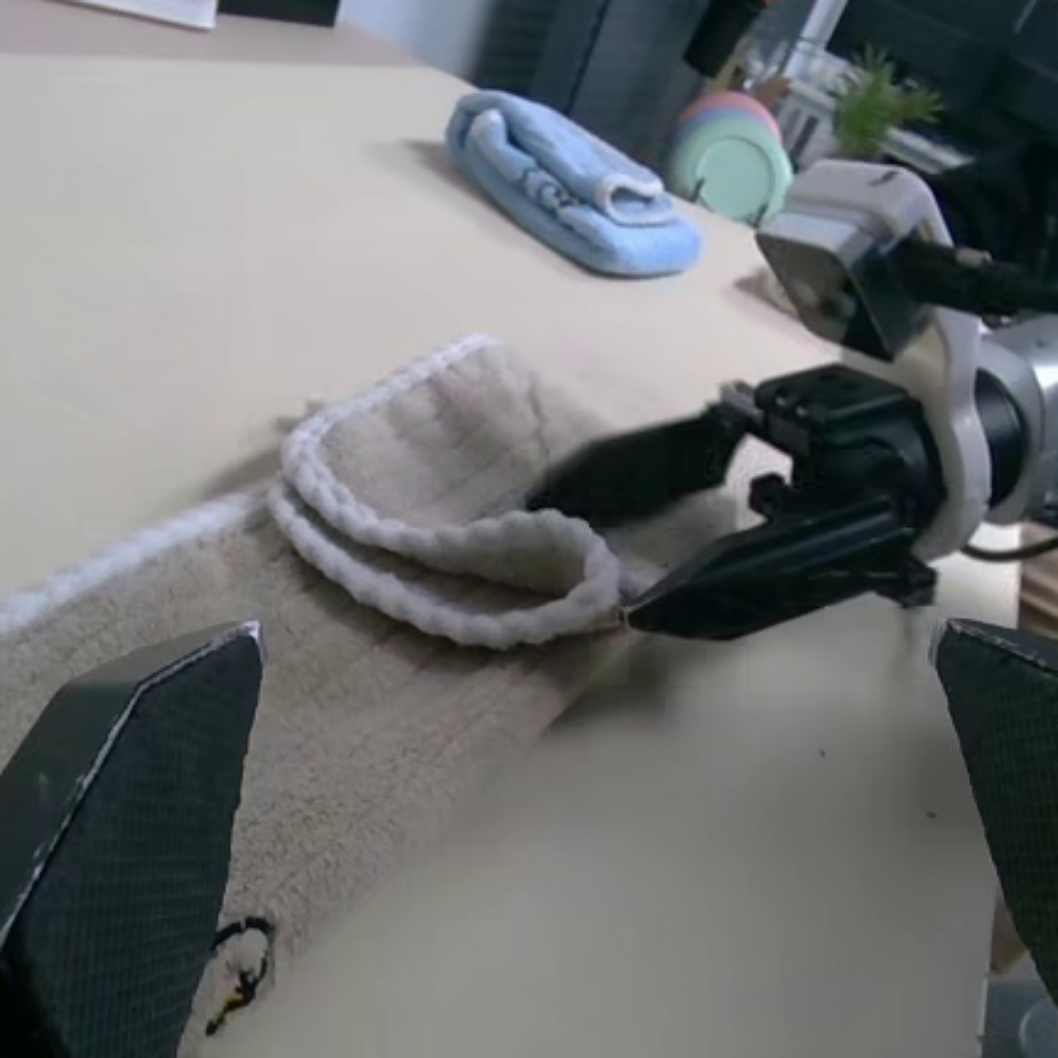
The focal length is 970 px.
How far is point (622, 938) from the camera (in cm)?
20.9
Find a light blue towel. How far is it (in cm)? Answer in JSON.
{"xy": [600, 209], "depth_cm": 58.8}
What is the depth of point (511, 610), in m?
0.250
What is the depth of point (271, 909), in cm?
18.0
